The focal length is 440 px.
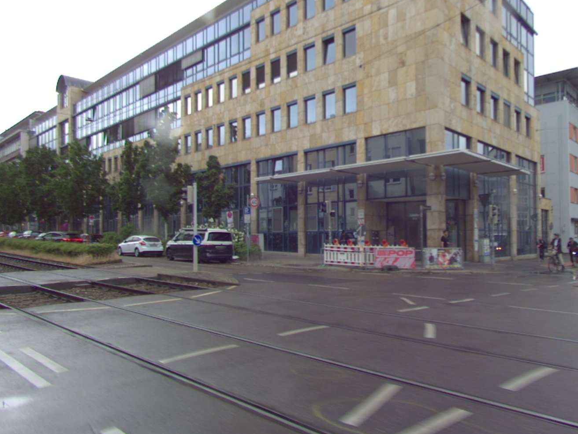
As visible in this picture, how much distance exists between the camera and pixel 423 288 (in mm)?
11337

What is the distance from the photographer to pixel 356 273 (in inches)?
658

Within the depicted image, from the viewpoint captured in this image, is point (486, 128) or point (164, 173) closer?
point (486, 128)

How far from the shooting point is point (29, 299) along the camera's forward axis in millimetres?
10749

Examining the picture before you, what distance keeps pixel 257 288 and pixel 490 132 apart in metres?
21.1

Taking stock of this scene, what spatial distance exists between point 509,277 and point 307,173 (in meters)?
13.7

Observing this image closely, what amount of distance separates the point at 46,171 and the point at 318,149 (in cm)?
4136

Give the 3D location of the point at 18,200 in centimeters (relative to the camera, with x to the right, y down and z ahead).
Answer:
(-3591, -216, 6266)

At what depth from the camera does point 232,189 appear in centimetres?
2968

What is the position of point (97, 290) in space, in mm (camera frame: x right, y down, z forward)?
(-4988, 1876, 12081)

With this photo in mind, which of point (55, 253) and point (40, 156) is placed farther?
point (40, 156)

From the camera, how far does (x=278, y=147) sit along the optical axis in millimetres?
30198

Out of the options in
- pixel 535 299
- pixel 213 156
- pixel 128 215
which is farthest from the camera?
pixel 128 215

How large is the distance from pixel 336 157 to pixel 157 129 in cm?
1500

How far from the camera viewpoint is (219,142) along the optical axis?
3615 centimetres

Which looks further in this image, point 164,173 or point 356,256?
point 164,173

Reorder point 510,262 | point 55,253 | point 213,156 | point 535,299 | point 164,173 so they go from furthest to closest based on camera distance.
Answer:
point 164,173
point 213,156
point 55,253
point 510,262
point 535,299

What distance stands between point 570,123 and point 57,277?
149ft

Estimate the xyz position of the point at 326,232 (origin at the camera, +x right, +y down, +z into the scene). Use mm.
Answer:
(2323, 932, 26903)

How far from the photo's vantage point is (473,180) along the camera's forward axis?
24173mm

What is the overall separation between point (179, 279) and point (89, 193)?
36.2 metres

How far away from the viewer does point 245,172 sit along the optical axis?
3355 centimetres

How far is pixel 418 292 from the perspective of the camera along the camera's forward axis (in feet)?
33.2
